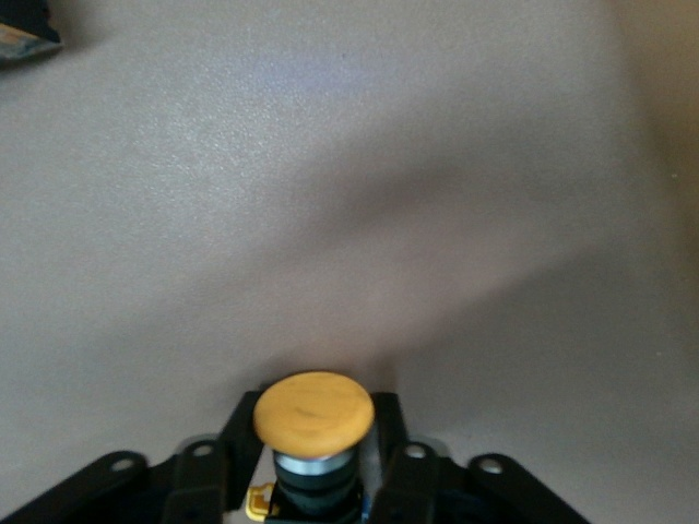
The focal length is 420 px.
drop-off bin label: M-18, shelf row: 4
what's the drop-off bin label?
The drop-off bin label is M-18.
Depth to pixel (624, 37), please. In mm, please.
~121 mm
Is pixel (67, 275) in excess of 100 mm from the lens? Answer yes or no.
Yes
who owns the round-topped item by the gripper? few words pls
Can't tell from the photo.
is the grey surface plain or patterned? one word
Plain
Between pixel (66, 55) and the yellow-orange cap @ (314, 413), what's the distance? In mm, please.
~139 mm
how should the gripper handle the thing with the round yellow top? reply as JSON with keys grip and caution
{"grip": "hold it by the sides of the dark body with light, even force", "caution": "avoid pressing or twisting the round top"}
